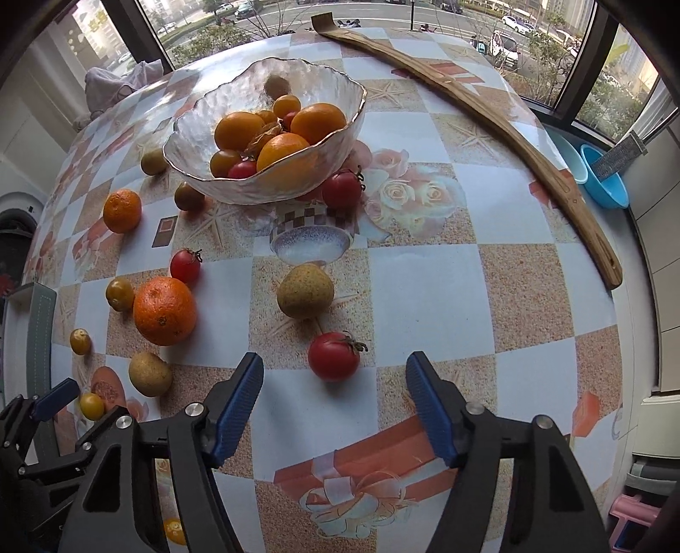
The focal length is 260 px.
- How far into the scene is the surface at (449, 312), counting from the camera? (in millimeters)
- Roughly 126 mm.
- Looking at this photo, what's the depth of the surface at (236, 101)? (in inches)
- Somewhere near 6.1 in.
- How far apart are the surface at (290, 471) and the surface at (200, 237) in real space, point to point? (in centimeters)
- 15.1 cm
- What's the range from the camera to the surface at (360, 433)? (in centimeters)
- 11.4 cm, roughly.
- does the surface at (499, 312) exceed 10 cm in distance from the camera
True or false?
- true
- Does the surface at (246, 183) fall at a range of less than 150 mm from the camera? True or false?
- true
